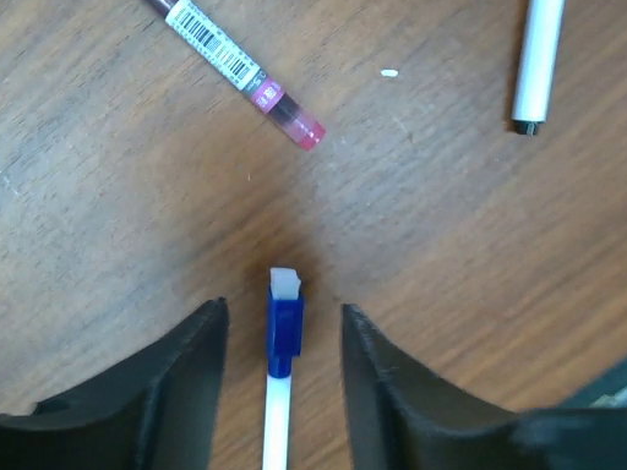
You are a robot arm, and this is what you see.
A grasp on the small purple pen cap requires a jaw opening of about 12 millimeters.
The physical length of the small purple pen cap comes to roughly 40 millimeters.
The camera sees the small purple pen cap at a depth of 164 millimeters.
